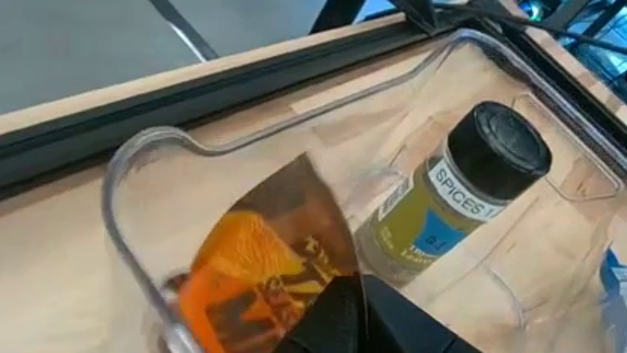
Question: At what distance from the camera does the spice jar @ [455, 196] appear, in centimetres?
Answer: About 23.1 cm.

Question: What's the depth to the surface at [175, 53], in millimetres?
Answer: The surface at [175, 53] sits about 1645 mm away.

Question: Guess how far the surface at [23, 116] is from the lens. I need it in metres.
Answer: Roughly 0.233 m.

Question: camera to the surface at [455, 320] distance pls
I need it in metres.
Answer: Approximately 0.288 m.

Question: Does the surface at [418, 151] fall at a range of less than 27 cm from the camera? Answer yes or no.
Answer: no

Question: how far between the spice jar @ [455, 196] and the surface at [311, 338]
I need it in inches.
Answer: approx 6.8 in

